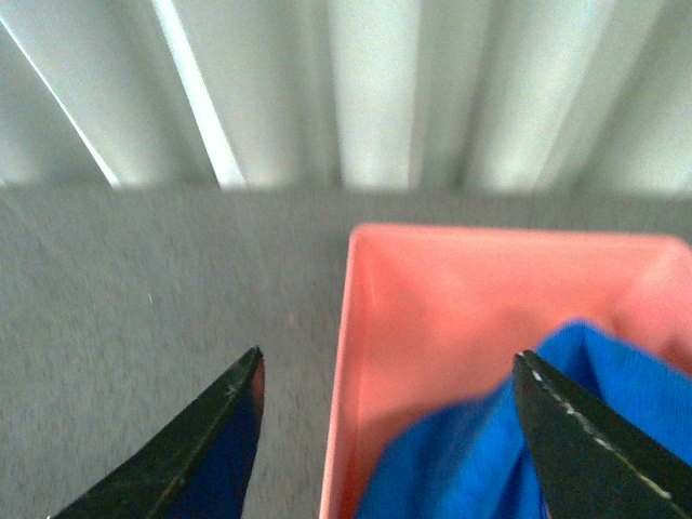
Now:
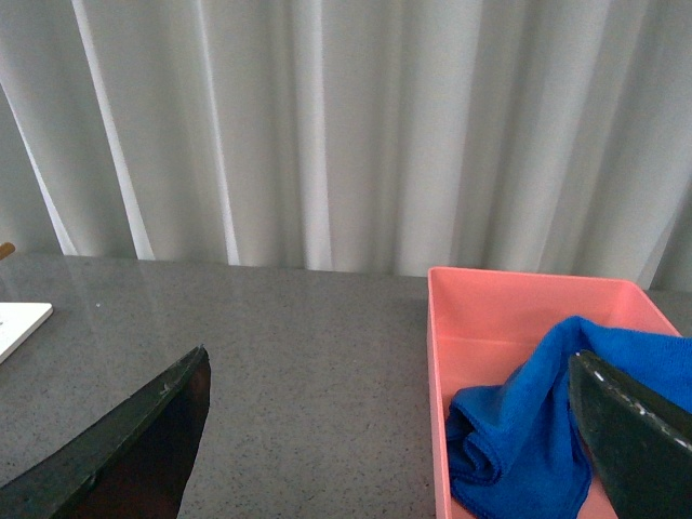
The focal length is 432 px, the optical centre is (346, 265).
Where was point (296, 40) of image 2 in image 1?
out of view
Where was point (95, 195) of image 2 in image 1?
out of view
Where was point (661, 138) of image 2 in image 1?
out of view
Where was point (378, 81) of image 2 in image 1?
out of view
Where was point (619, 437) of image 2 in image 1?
on the gripper
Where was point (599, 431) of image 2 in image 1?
on the gripper
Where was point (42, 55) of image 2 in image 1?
out of view
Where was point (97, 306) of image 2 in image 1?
out of view
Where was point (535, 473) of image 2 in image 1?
out of view
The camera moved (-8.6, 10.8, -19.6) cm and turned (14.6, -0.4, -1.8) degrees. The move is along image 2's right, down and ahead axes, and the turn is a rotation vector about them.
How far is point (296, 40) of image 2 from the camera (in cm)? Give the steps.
Same point in image 1: out of view, so can't triangulate
Depth ≈ 58.8 cm
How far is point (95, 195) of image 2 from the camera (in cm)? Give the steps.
Same point in image 1: out of view, so can't triangulate
Depth ≈ 75.2 cm
